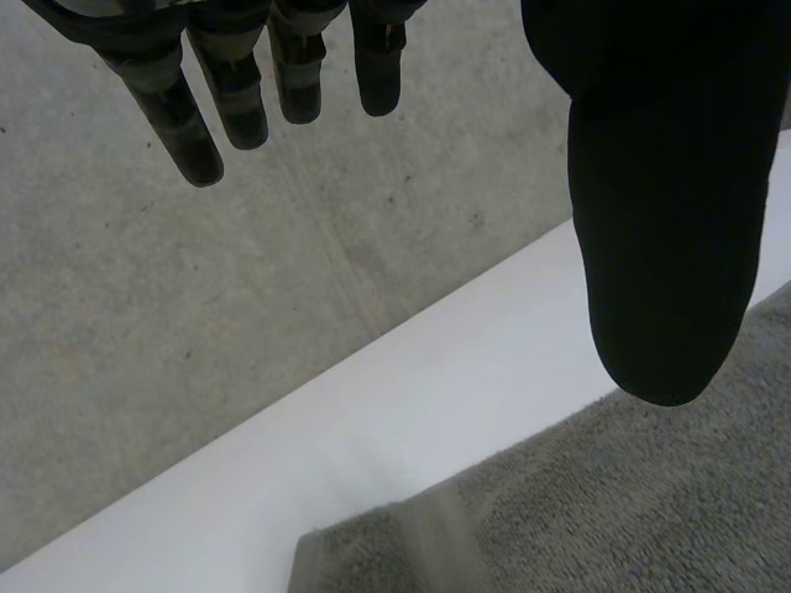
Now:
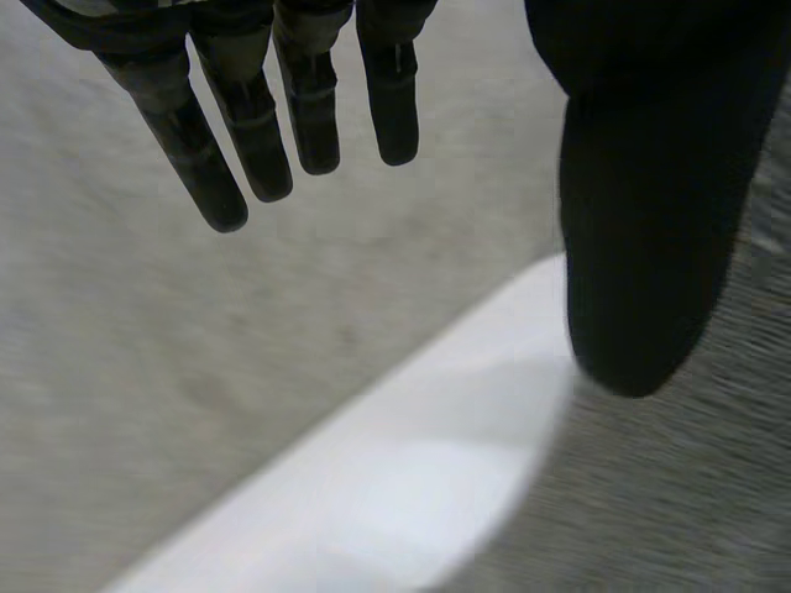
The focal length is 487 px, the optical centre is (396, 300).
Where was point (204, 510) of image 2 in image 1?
[364, 345]
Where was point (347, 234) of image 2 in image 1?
[484, 126]
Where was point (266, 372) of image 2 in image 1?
[411, 245]
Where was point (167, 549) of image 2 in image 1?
[341, 367]
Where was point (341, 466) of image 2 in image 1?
[473, 319]
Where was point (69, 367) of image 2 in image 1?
[273, 230]
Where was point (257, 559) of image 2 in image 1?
[412, 372]
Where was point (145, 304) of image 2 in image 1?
[322, 184]
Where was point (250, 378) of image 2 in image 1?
[398, 249]
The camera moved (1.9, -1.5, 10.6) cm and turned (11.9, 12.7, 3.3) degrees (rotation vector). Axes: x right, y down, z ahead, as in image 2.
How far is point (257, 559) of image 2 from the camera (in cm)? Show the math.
Same point in image 1: (412, 372)
Lens distortion: small
Without the rotation = (412, 372) rotated by (-11.9, -12.7, -3.3) degrees = (308, 485)
Shift in y = 485 - 559 = -74 px
Pixels from centre = 485 - 300 = 185 px
Depth = (focal length · move down - pixels from centre · move ahead) / shift = (487 · (-1.5) - 185 · 10.6) / (-74) = (-730.5 - 1961) / (-74) = -2691.5 / (-74) = 36.4 cm
